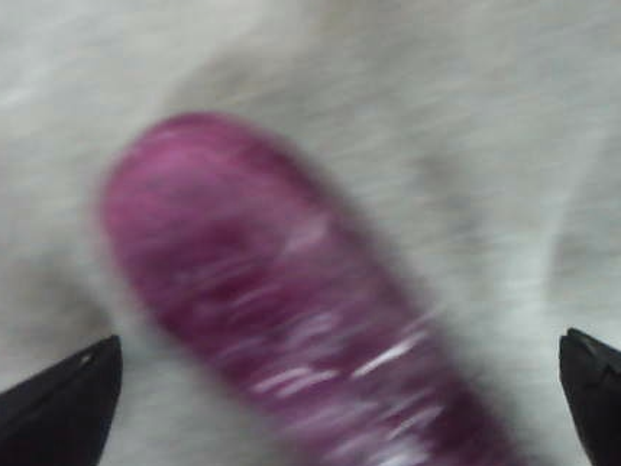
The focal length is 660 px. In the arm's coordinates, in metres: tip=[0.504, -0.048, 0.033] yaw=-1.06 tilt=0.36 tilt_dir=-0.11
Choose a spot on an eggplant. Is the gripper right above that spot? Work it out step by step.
Eggplant: pixel (317, 350)
Spot straight below the gripper: (342, 354)
Gap right in the picture ~ -0.009 m
Gap up in the picture ~ 0.008 m
Picture right, in the arm's axes = (cos(yaw), sin(yaw)) = (cos(-1.06), sin(-1.06)) = (0.489, -0.872)
Picture up, in the arm's axes = (-sin(yaw), cos(yaw)) = (0.872, 0.489)
Move = gap right * picture right + gap up * picture up = -0.009 * (0.489, -0.872) + 0.008 * (0.872, 0.489) = (0.003, 0.012) m
Goal = tip + move = (0.504, -0.048) + (0.003, 0.012) = (0.507, -0.036) m
Distance to move = sqrt(0.003**2 + 0.012**2) = 0.012 m
Lined up (within 0.02 m)? 0.012 < 0.02, so yes
